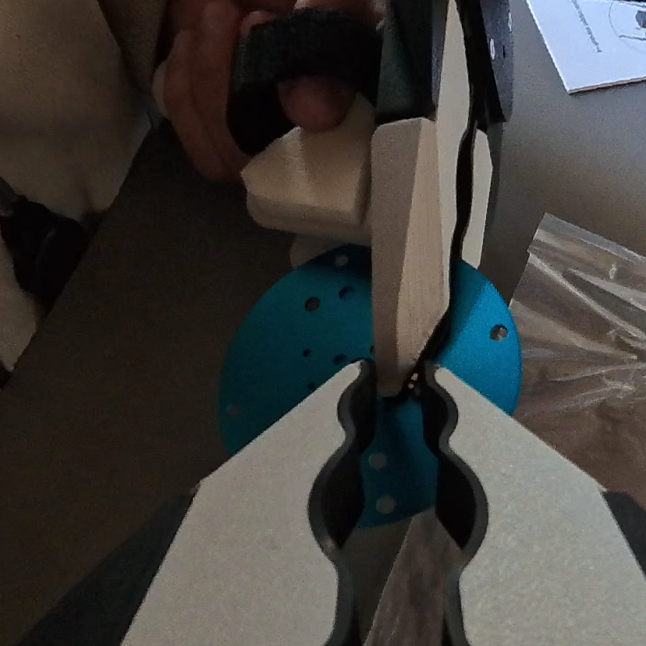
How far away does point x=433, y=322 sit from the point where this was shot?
Around 15.4 cm.
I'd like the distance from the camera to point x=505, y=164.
Somewhere near 27.6 cm.
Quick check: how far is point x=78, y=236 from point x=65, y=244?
Roughly 0.8 cm.
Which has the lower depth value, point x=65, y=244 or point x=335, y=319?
Point x=335, y=319 is closer.
